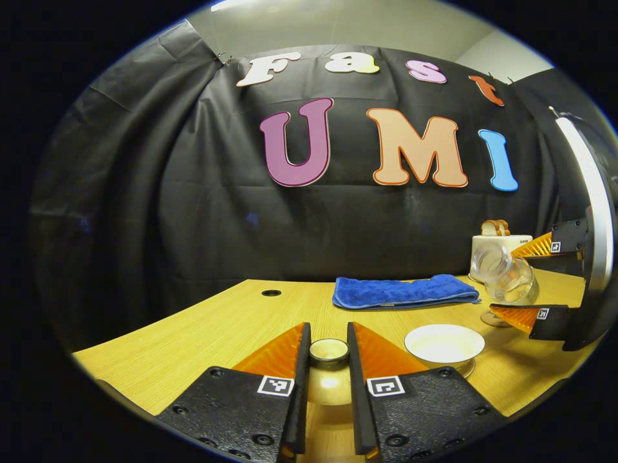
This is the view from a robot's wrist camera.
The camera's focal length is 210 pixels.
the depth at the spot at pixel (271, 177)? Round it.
About 61cm from the camera.
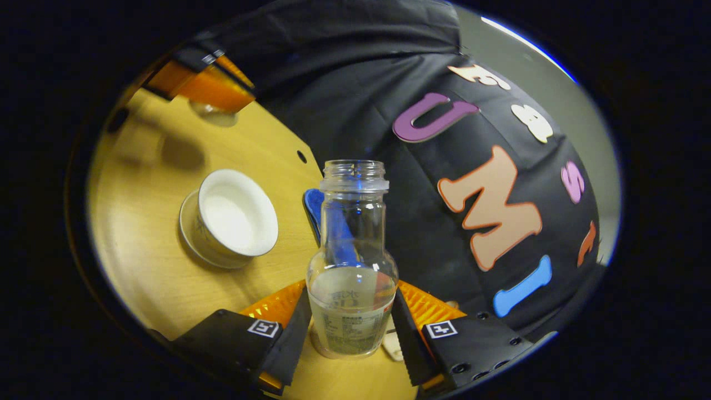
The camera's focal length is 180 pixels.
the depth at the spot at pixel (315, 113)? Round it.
About 78cm from the camera.
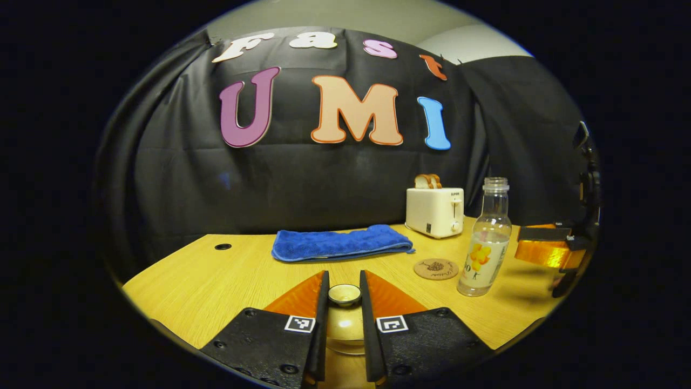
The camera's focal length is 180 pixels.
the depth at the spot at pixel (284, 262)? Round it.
About 33cm from the camera.
